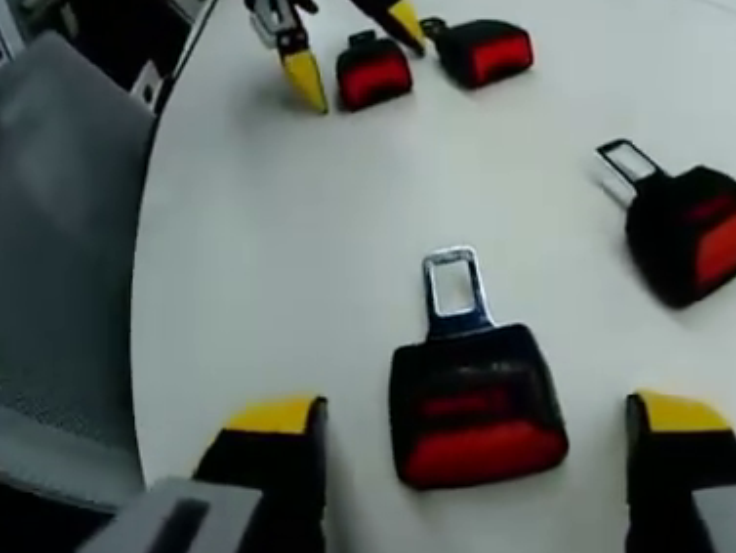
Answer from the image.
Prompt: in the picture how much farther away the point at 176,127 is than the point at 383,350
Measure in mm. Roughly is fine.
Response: 211 millimetres

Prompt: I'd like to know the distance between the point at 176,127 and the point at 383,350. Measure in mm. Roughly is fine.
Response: 340 millimetres

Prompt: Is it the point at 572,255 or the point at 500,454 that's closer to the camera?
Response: the point at 500,454

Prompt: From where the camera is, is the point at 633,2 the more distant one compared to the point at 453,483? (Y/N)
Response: Y

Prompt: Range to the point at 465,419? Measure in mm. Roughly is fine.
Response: 106 millimetres

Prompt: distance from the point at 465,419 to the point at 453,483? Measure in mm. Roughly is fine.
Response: 23 millimetres

